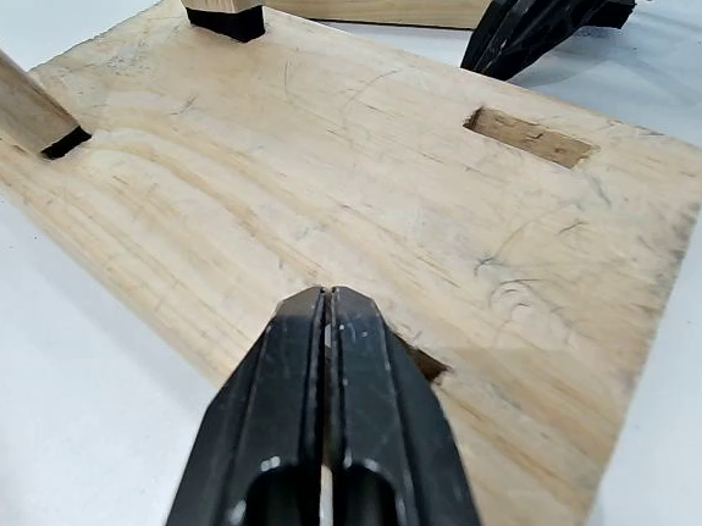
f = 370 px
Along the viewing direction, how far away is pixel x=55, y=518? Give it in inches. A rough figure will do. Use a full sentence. The distance from the camera to pixel x=55, y=518 is 4 inches.
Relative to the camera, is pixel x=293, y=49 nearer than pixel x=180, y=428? No
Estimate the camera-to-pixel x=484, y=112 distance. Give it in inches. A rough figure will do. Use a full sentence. Measured from the camera, pixel x=484, y=112 is 5 inches away.
